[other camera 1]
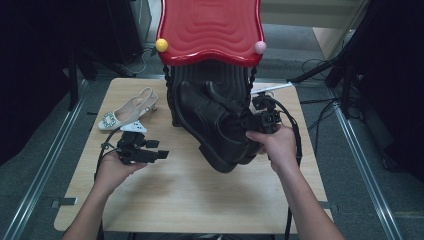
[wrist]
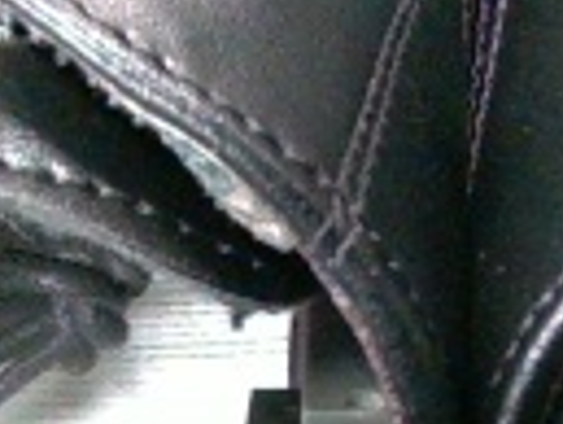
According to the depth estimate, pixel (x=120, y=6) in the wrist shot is 0.077 m from the camera.
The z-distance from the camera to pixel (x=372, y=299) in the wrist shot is 0.077 m.
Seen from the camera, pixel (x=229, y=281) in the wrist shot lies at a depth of 0.081 m.
